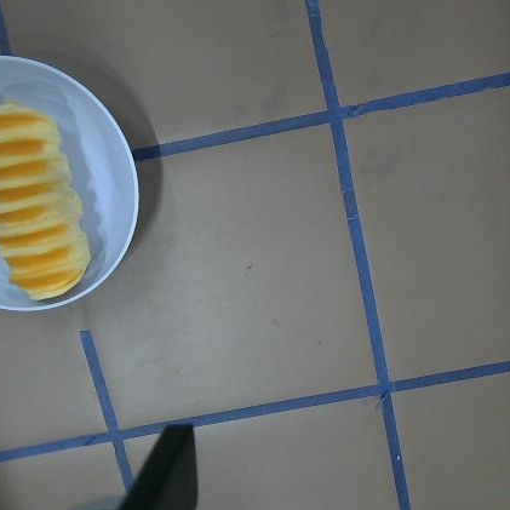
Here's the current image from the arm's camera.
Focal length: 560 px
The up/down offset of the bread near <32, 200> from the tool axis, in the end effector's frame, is 5 centimetres up.
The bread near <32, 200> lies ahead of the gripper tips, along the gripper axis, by 27 centimetres.
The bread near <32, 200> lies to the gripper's left.
